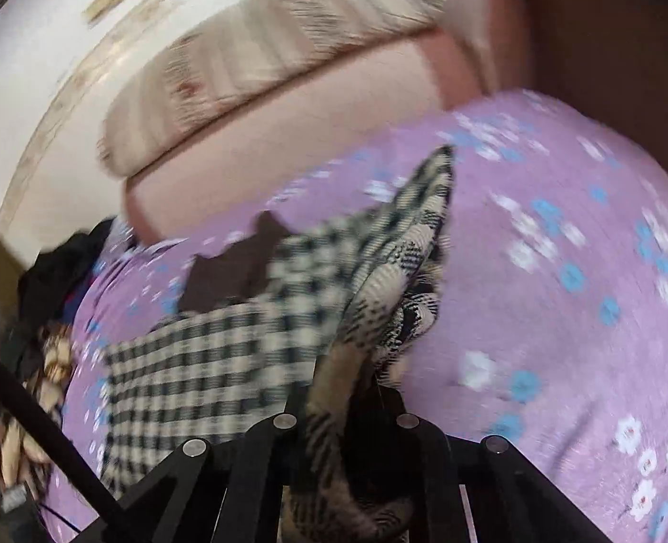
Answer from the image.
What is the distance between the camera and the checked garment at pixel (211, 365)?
It's 23.9 cm away.
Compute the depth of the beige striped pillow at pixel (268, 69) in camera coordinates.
It's 39.4 cm away.
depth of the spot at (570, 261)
The camera is 18.3 cm from the spot at (570, 261).
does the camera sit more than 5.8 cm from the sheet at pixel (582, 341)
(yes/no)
yes
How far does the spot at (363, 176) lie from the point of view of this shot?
It's roughly 38.5 cm from the lens.
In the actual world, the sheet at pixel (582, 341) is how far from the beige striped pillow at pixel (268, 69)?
roughly 53.7 cm
